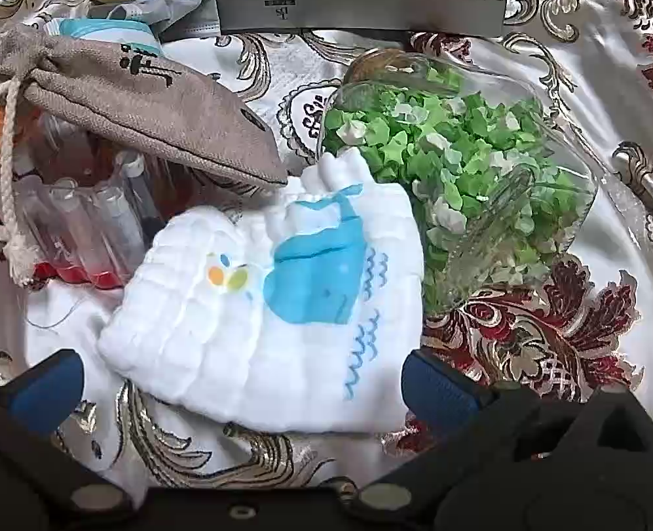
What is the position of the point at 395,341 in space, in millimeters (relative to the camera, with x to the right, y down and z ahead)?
(32, 34, 219)

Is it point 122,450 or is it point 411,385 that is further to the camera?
point 122,450

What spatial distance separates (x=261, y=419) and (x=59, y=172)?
0.172 metres

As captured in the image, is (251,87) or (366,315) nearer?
(366,315)

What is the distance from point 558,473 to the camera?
61 millimetres

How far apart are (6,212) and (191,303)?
0.109 m

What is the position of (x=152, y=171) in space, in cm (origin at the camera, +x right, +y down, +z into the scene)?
(-9.0, -4.9, 24.0)

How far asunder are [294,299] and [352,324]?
30mm

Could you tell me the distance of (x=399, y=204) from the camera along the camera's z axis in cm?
24.7

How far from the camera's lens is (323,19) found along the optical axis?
0.404m

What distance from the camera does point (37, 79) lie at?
0.191 metres

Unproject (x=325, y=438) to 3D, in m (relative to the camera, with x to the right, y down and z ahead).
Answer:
(0.001, 0.083, 0.225)

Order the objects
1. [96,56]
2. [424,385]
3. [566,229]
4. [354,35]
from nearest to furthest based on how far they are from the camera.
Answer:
[424,385] < [96,56] < [566,229] < [354,35]

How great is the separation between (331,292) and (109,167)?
13.2 cm

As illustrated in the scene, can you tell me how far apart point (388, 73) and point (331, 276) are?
0.151 m

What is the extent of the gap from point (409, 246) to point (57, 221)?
0.593ft

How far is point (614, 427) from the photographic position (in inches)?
3.09

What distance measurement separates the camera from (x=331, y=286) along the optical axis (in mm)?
230

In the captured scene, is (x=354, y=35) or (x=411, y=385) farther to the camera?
(x=354, y=35)

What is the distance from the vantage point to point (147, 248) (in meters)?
0.244

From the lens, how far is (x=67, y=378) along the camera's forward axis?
0.105 m

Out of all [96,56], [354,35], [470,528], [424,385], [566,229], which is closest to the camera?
[470,528]

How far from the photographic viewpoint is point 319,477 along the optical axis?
0.714ft
